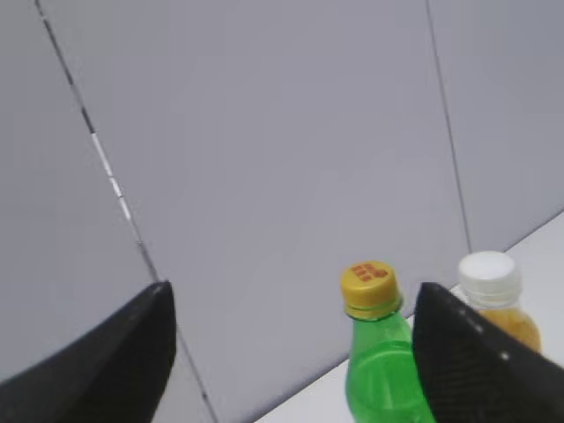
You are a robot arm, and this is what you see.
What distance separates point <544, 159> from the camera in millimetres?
Roughly 687 millimetres
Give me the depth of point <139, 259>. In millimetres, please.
Roughly 430 millimetres
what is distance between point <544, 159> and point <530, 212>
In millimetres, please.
Roughly 87 millimetres
